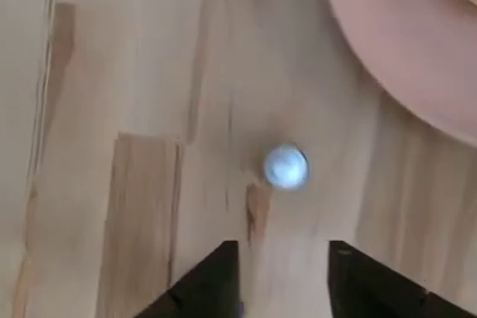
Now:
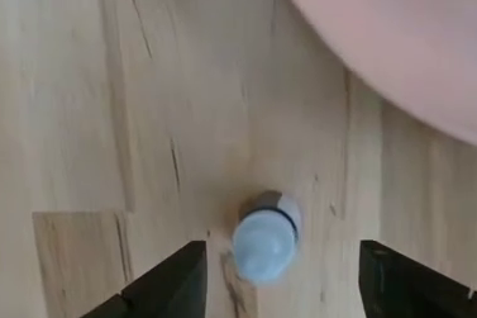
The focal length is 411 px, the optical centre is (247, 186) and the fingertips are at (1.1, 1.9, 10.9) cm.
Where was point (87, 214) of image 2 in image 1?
[157, 139]
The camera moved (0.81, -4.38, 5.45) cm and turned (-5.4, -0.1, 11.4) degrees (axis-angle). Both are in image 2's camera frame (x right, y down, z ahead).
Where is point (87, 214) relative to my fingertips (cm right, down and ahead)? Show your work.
Same point in image 1: (157, 139)
Lens distortion: small
With the camera's turn undone = (157, 139) rotated by (5.4, 0.1, -11.4) degrees = (145, 119)
Disparity in y = 119 - 214 = -95 px
Pixels from centre = 119 - 186 = -67 px
Depth = (focal length · move down - pixels from centre · move ahead) / disparity = (411 · (-4.38) - (-67) · 5.45) / (-95) = (-1800.18 - (-365.15)) / (-95) = -1435.03 / (-95) = 15.1 cm
Right of the camera = (x - centre x) · depth / focal length = (87 - 247) · 15.1 / 411 = -5.9 cm
Down from the camera = (y - centre y) · depth / focal length = (214 - 186) · 15.1 / 411 = 1.0 cm
From the fingertips = (right, down, depth) - fingertips = (-5.9, 1.0, 15.1) - (1.1, 1.9, 10.9) = (-7.0, -0.9, 4.2) cm
Between the fingers? no
